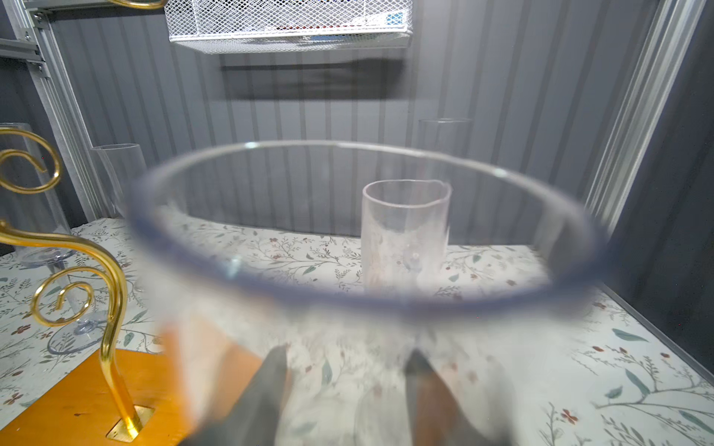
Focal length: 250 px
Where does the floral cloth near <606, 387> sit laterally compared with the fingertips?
Estimate: 27.3 cm right.
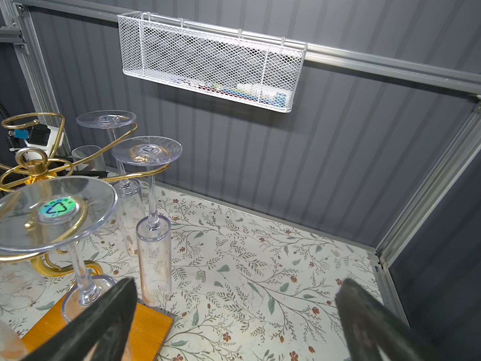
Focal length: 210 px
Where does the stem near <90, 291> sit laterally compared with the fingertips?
Estimate: 13.5 cm left.
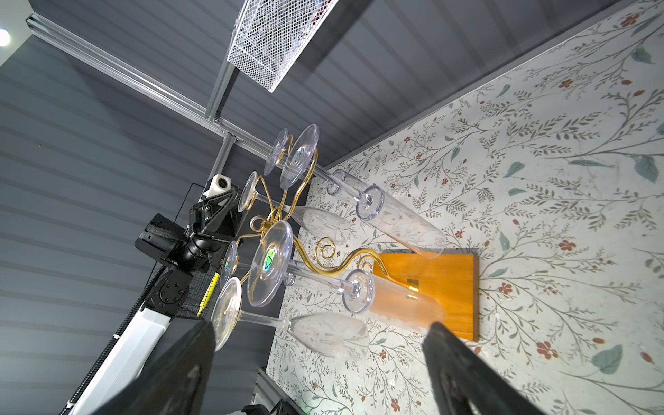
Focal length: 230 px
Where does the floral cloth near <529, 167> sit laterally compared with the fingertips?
Estimate: 33.8 cm right.
